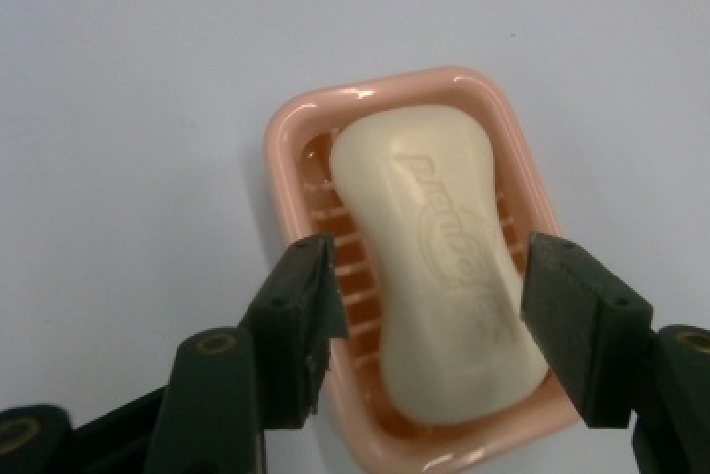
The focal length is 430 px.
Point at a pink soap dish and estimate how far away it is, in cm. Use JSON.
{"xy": [397, 445], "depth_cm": 11.9}
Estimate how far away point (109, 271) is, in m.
0.143
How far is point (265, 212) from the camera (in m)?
0.156
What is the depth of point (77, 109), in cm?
15.2
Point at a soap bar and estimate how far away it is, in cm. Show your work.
Pixel: (460, 356)
Endpoints: (397, 109), (476, 418)
Apparent size = √((476 − 397)² + (418 − 109)²) = 319 px
True size ≈ 9.2 cm
Depth = focal length × true size / apparent size = 430 × 9.2 / 319 = 12.4 cm
